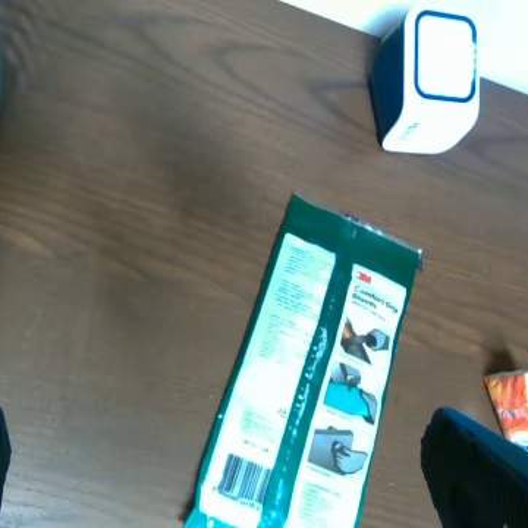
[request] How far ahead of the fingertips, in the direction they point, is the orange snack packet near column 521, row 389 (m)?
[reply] 0.254 metres
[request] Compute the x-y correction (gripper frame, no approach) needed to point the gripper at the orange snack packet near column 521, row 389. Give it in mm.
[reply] Right 271 millimetres, down 208 millimetres
